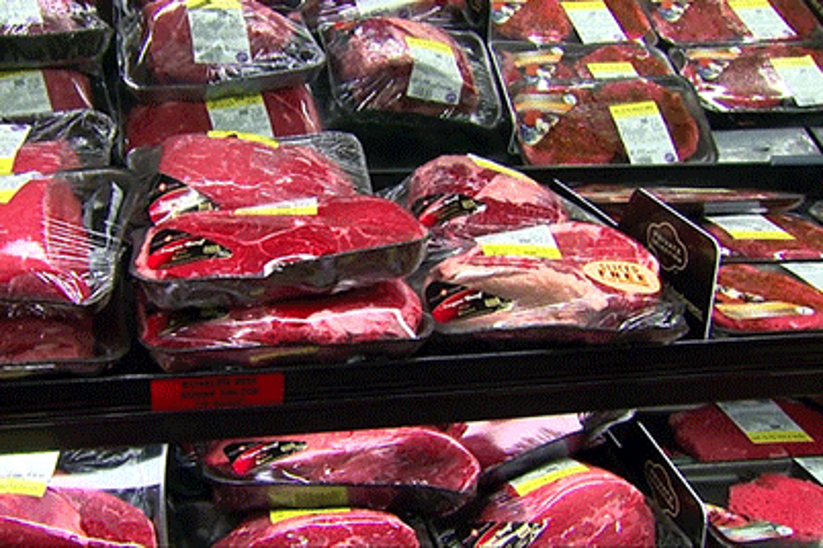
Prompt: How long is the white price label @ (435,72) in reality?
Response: roughly 0.3 feet

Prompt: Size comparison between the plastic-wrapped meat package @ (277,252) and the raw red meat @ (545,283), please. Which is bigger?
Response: the plastic-wrapped meat package

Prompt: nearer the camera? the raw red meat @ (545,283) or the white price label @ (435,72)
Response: the raw red meat

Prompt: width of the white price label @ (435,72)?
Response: roughly 0.2 feet

